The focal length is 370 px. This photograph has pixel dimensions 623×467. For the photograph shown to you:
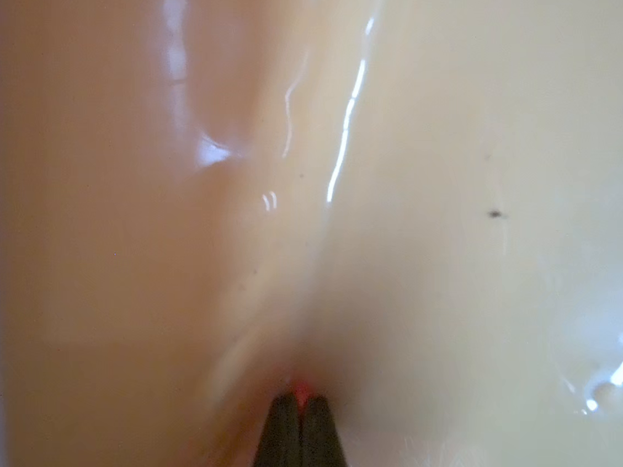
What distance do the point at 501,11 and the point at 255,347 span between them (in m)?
0.087

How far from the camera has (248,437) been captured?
105 mm

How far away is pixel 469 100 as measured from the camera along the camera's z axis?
6.9cm

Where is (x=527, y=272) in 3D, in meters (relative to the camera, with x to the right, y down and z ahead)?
(0.042, 0.007, 0.076)

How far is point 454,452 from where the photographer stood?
0.296ft

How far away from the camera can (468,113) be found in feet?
0.229

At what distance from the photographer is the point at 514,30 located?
0.064 metres

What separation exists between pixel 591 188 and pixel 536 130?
1.4 cm

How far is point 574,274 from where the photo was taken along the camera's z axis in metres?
0.075

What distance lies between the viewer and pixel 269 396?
101mm

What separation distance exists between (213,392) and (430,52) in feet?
0.319

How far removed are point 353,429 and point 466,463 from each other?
0.084 feet

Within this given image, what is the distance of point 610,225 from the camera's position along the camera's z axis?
2.80 inches

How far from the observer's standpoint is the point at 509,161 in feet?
0.233

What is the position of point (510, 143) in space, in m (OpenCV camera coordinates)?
(0.037, -0.016, 0.070)

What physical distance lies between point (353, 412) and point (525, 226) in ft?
0.185

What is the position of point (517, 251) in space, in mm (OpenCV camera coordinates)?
(40, 3, 75)
